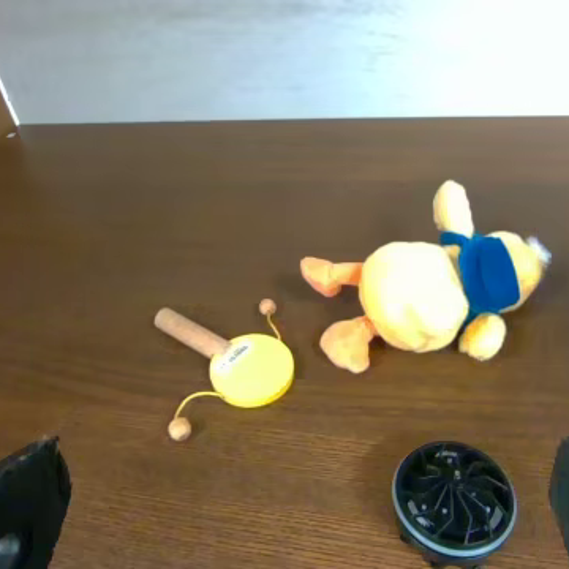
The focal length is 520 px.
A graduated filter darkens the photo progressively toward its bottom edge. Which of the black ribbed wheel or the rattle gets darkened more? the black ribbed wheel
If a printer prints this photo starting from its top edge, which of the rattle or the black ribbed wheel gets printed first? the rattle
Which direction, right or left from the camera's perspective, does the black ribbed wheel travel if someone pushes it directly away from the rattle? right
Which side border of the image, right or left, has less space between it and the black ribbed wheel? right
